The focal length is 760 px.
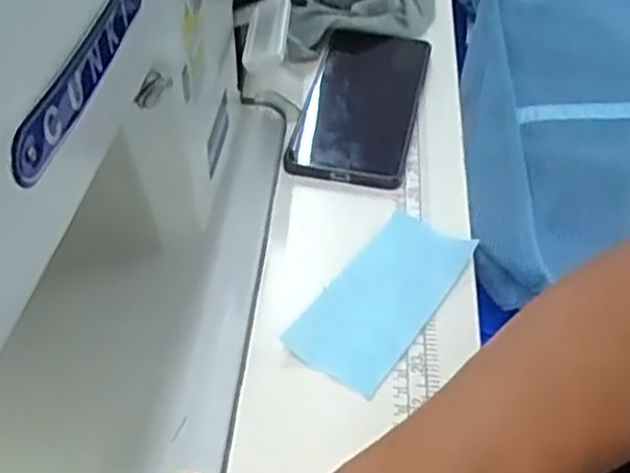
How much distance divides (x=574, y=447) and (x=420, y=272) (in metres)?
0.143

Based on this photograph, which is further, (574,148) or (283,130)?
(574,148)

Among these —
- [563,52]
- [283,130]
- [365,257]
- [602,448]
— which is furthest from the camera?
[563,52]

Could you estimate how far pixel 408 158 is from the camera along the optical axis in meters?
0.497

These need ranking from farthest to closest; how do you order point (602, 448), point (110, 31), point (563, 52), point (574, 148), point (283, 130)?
point (563, 52) → point (574, 148) → point (283, 130) → point (602, 448) → point (110, 31)

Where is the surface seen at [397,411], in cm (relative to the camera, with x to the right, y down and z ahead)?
(4.0, 8.4, 36.6)

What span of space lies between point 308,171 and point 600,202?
39.8 centimetres

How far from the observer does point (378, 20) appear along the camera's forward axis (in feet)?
1.912

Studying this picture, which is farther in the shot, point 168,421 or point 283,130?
point 283,130

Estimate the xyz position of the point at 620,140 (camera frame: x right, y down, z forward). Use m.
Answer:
(0.300, -0.094, 0.729)

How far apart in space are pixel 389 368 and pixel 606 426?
0.109m

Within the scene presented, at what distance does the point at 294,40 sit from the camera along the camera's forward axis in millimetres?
568

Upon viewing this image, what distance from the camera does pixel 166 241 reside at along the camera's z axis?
0.428m

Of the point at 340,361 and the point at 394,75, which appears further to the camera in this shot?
the point at 394,75

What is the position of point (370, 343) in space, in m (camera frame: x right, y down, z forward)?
(0.029, 0.056, 0.397)

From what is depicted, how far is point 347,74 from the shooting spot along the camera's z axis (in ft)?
1.772

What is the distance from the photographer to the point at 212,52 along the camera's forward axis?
44.5 centimetres

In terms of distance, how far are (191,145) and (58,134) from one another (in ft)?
0.595

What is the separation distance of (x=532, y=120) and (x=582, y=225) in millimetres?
121

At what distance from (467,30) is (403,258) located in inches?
23.53

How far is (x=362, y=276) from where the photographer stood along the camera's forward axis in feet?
1.395

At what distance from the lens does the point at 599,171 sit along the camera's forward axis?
29.17 inches

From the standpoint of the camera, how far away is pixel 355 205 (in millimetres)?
481
